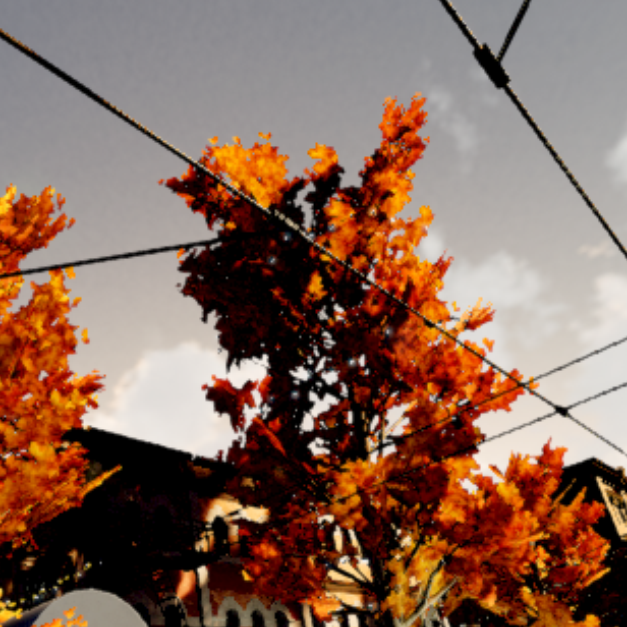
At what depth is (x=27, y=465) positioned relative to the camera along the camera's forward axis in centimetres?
651

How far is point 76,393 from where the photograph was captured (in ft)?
26.3

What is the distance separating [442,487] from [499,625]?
3270cm

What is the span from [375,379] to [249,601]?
25.0ft

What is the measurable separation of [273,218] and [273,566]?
9.54 m

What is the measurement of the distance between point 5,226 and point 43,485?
2956mm

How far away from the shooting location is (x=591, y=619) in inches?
794

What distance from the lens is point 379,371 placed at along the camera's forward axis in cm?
1311

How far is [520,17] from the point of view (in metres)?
3.26

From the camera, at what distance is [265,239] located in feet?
52.3

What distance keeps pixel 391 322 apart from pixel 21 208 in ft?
26.2

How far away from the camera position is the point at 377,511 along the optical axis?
1116cm

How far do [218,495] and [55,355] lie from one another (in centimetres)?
1090

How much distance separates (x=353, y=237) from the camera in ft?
50.8

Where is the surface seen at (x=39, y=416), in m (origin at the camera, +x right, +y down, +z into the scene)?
(-3.10, 1.17, 6.93)

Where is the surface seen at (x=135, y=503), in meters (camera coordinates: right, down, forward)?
(-4.42, 4.73, 15.15)

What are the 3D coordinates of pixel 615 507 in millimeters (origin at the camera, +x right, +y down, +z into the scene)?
(19242, 12901, 43611)

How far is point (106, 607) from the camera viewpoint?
749cm
